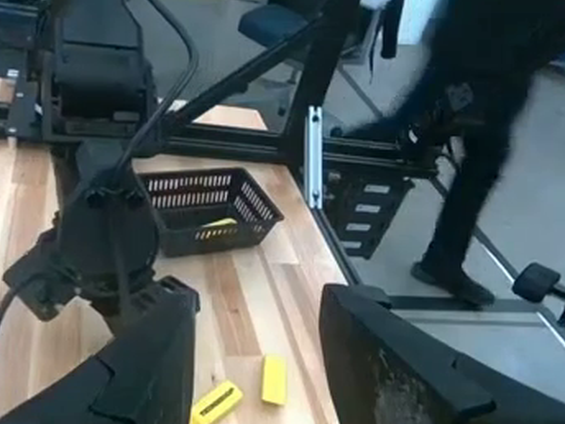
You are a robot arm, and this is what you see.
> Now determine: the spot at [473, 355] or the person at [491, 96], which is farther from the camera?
spot at [473, 355]
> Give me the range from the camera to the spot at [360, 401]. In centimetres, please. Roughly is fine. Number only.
9
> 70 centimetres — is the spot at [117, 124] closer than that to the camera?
Yes.
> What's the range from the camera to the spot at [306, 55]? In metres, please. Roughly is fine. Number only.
0.82
